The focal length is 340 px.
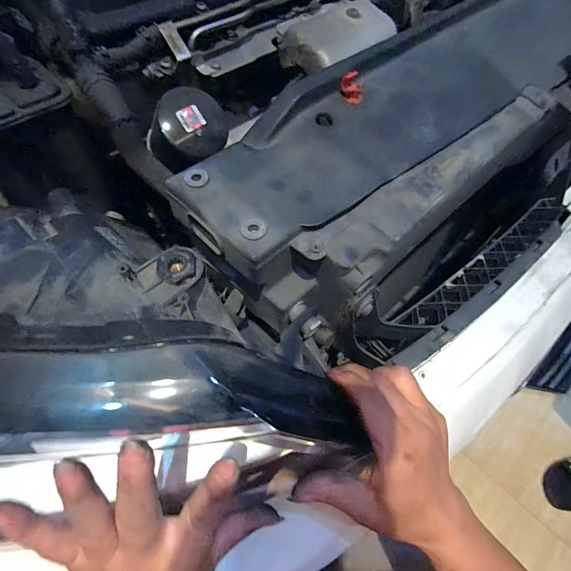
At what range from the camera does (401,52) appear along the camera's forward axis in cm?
31.2

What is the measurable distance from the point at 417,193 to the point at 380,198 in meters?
0.029

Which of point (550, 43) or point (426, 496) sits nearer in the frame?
point (426, 496)

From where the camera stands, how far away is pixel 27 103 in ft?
0.921

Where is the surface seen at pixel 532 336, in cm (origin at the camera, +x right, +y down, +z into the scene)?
(26.0, 5.3, 35.6)

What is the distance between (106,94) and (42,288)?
0.642ft

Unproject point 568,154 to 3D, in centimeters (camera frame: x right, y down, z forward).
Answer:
(36.4, -16.9, 43.6)

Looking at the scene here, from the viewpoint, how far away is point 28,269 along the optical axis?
0.216 meters

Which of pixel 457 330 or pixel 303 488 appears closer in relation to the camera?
pixel 303 488

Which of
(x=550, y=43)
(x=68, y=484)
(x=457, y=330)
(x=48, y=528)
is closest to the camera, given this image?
(x=68, y=484)

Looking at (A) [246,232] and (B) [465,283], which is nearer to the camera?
(A) [246,232]

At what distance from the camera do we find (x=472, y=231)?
1.233 feet

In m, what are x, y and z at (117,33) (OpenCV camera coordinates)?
(-0.160, -0.240, 0.324)

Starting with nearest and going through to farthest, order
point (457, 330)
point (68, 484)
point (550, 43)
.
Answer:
point (68, 484) < point (457, 330) < point (550, 43)

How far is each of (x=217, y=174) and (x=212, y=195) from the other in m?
0.020

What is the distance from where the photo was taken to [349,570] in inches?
19.40

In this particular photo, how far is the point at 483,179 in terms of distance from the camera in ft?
1.120

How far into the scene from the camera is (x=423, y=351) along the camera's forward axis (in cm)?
31.8

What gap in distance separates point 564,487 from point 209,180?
1063 millimetres

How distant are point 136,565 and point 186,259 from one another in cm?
18.0

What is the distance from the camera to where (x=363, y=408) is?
0.242m

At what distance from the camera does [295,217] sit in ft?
0.790

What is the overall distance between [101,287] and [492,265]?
1.219 ft
